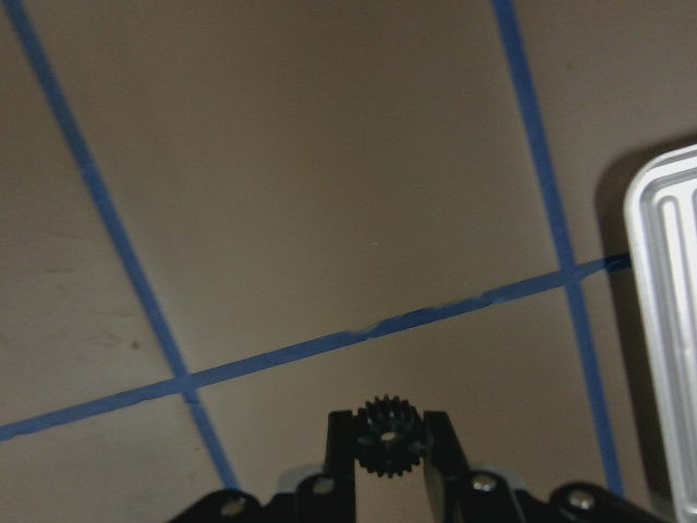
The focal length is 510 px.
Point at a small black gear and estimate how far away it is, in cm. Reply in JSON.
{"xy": [388, 424], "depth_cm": 14.2}
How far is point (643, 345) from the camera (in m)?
0.304
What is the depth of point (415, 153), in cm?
27.4
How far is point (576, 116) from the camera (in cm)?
27.0
